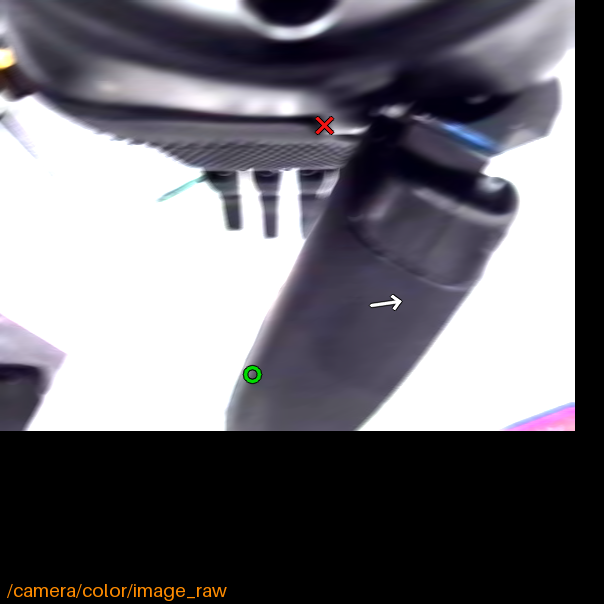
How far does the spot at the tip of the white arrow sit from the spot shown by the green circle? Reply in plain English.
Somewhere around 0.047 m.

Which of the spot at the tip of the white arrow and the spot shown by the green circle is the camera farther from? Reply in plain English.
The spot shown by the green circle is deeper.

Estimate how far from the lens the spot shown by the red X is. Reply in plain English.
The spot shown by the red X sits about 0.062 m away.

